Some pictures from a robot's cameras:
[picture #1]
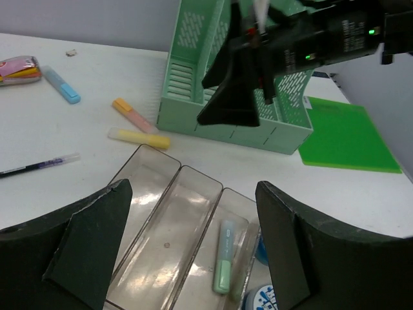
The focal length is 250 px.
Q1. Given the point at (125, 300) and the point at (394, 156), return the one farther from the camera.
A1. The point at (394, 156)

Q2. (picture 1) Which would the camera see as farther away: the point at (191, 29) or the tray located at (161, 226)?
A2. The point at (191, 29)

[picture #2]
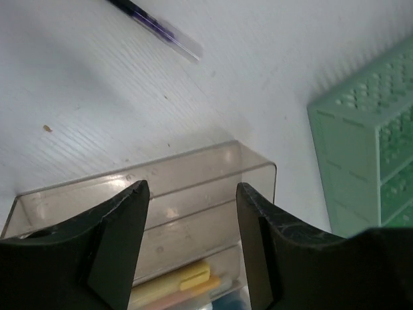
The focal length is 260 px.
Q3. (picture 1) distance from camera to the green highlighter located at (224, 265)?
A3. Approximately 39.2 cm

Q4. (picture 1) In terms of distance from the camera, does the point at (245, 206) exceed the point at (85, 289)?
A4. Yes

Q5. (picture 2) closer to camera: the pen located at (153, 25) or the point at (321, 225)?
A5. The pen located at (153, 25)

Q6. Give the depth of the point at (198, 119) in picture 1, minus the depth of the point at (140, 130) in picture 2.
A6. 8.0 cm

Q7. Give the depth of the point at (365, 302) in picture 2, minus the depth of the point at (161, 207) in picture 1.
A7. -39.7 cm

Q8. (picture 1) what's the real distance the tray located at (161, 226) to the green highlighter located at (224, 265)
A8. Approximately 11.7 cm

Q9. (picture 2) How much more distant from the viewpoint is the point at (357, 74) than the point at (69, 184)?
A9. Approximately 10.5 cm

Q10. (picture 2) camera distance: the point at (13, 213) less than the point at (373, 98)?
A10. Yes

